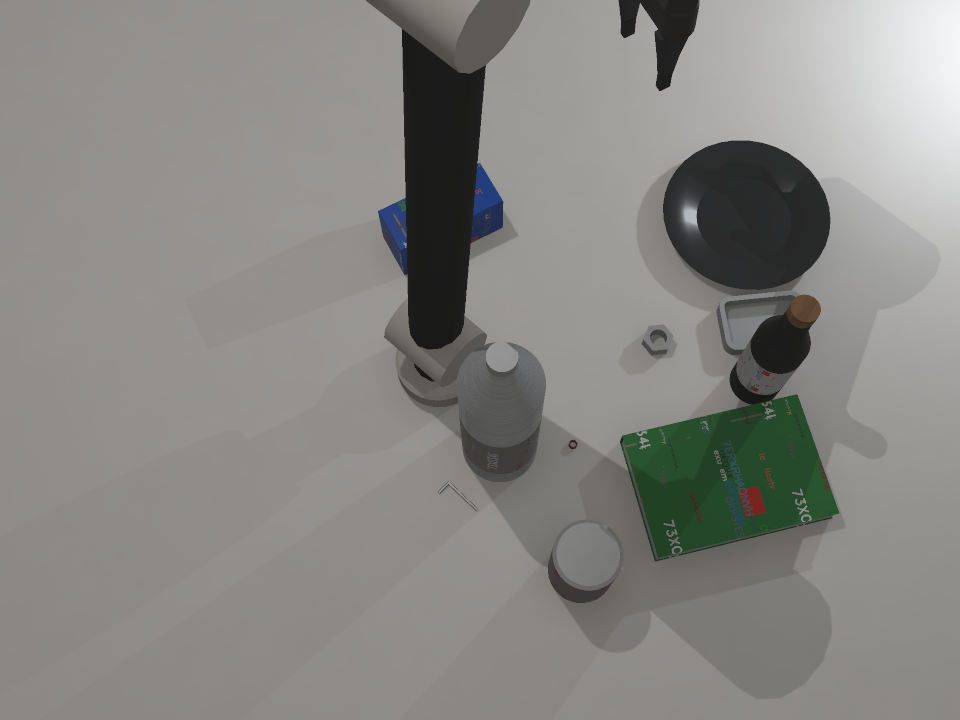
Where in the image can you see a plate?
[746,215]

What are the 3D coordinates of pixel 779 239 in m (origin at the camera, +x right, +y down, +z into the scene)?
(0.375, -0.151, 1.393)

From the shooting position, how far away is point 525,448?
1.19 metres

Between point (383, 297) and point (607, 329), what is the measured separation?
27.9 cm

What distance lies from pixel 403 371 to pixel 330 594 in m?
0.27

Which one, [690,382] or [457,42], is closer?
[457,42]

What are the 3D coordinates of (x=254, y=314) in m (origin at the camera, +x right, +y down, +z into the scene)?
(-0.278, -0.056, 1.370)

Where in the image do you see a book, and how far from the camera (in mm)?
[727, 477], 1268 mm

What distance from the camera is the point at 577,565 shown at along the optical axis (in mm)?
1154

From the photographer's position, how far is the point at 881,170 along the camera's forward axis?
4.688 ft

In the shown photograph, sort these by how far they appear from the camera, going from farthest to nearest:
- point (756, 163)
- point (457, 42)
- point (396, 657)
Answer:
point (756, 163)
point (396, 657)
point (457, 42)

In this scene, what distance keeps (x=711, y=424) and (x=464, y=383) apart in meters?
0.36

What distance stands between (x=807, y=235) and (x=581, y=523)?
0.49 meters

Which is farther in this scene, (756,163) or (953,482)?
(756,163)

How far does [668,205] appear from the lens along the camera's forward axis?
139.5 centimetres

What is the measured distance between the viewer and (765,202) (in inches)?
55.54

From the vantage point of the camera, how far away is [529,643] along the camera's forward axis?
4.052 ft

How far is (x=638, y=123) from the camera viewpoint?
1455mm

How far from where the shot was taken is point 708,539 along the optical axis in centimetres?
124.5
